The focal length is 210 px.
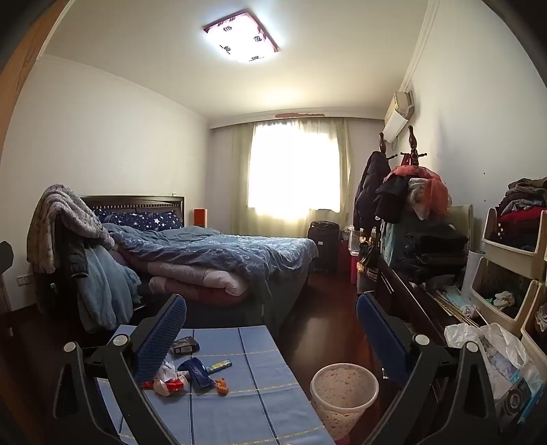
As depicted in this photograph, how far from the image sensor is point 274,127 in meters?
3.267

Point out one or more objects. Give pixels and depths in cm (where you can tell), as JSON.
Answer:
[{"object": "pale perforated waste bin", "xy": [344, 397], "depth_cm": 58.9}, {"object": "plastic bag", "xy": [496, 359]}]

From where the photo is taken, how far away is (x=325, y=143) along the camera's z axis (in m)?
3.047

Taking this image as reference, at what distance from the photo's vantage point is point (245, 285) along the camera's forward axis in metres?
0.830

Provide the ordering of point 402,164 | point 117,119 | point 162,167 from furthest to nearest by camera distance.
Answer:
point 162,167 > point 117,119 > point 402,164

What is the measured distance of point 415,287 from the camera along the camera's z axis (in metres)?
0.754

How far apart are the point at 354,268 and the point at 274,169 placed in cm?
199.4

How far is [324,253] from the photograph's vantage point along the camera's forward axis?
2.922m

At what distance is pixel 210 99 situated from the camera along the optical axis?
267.5 cm

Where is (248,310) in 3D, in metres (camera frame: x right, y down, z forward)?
(-0.090, 0.315, 0.837)

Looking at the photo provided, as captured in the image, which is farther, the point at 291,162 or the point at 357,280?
the point at 291,162

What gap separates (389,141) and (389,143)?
0.159 metres

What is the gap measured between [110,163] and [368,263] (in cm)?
299.7

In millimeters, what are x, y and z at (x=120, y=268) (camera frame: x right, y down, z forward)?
(-735, 162, 830)

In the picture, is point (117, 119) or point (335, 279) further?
point (335, 279)

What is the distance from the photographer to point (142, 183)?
237.4 centimetres

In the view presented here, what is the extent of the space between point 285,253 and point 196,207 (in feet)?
8.449

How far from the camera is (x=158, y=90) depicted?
84.30 inches
